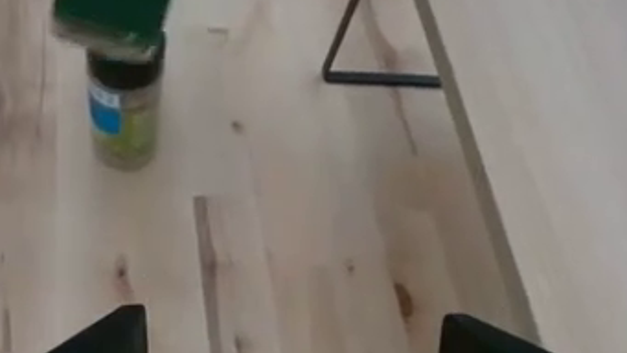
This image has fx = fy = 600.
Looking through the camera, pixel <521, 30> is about 35.5 cm away.
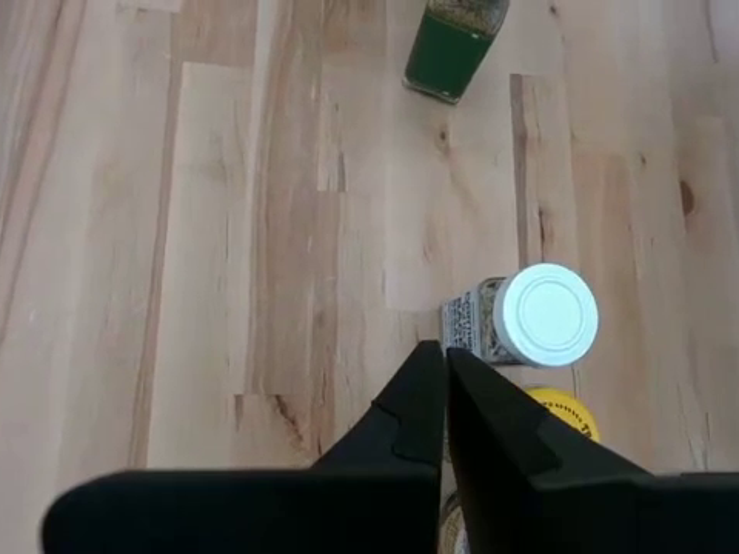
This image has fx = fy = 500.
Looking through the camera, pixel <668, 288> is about 33.9 cm away.
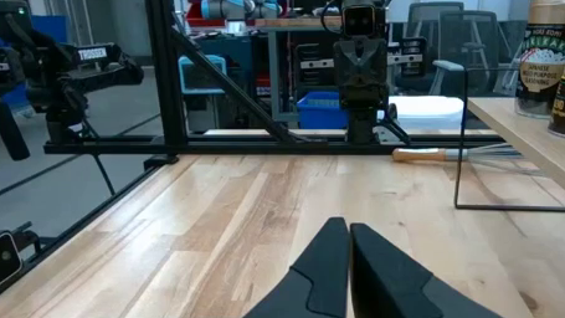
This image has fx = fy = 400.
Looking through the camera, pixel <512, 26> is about 362.6 cm away.
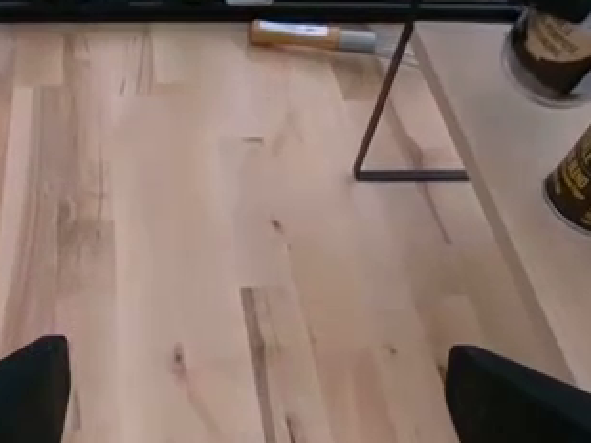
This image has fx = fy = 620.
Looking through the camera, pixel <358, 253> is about 50.3 cm away.
